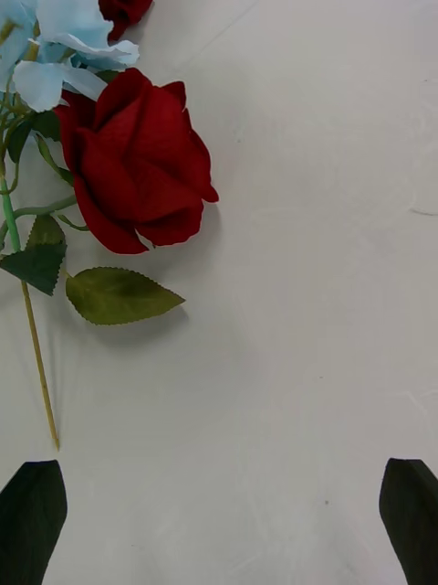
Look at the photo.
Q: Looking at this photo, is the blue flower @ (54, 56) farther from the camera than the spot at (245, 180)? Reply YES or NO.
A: NO
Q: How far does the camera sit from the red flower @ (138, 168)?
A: 16.5 centimetres
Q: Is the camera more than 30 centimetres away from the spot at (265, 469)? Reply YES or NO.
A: NO
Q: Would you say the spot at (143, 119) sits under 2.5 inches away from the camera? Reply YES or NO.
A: NO
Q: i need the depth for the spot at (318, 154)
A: 20.3 centimetres
